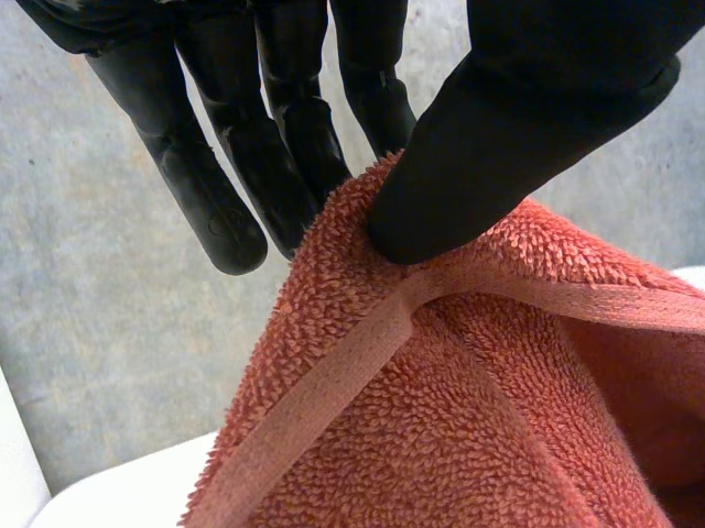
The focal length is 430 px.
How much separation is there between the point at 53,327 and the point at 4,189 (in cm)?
20.5

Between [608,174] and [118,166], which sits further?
[608,174]

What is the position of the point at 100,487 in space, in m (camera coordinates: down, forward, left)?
(0.310, 0.602, 0.355)

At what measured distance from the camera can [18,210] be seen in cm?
60.7

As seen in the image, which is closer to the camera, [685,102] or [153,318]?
[153,318]

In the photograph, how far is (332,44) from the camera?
69.2 cm

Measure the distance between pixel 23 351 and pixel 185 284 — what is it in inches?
9.64

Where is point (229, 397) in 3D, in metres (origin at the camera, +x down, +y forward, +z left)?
(0.210, 0.694, 0.199)

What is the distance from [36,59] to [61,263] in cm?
28.4

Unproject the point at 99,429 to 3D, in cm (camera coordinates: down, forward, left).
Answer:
(24.8, 65.4, 38.7)

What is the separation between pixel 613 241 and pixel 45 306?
984mm

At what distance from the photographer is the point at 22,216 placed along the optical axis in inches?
23.96

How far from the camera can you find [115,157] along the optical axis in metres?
0.629

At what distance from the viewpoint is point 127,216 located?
639 mm

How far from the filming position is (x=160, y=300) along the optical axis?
2.162 ft

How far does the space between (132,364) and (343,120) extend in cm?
50.6

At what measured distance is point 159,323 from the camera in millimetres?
661

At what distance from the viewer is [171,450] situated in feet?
2.172

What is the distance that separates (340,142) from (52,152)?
1.383 ft

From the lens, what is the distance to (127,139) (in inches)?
24.81

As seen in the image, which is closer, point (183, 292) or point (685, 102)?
point (183, 292)
